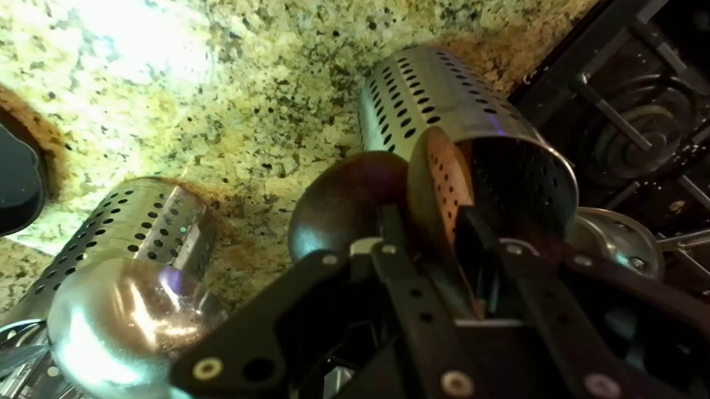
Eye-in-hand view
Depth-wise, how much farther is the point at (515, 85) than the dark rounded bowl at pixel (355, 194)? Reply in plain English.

Estimated 21.9 cm.

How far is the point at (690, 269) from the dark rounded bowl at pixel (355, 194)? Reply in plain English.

Approximately 55.0 cm.

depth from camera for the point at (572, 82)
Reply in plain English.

Around 36.8 cm.

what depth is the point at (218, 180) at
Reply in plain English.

About 42.0 cm from the camera.

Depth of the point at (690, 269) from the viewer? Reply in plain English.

Approximately 51.0 cm.

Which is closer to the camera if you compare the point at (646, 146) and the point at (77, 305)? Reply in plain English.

The point at (77, 305).

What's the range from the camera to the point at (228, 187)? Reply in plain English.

Depth: 42.5 cm.

